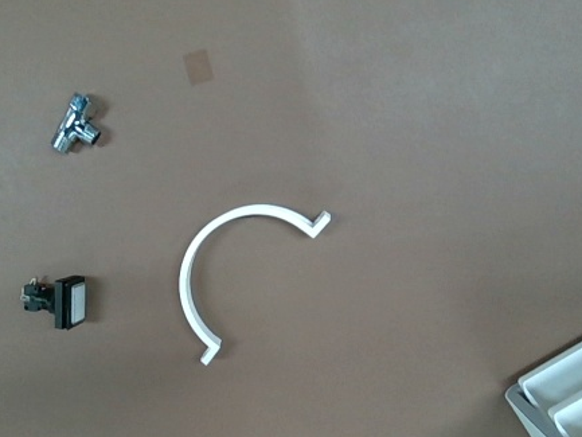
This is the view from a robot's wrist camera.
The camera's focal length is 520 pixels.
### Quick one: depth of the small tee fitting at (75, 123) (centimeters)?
50.5 centimeters

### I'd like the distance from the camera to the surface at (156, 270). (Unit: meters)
0.532 meters

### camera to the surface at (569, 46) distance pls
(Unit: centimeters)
52.4 centimeters

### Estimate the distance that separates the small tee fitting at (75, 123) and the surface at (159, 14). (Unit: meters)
0.132 meters

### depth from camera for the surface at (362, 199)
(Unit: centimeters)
53.1 centimeters

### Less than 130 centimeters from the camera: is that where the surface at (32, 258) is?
Yes

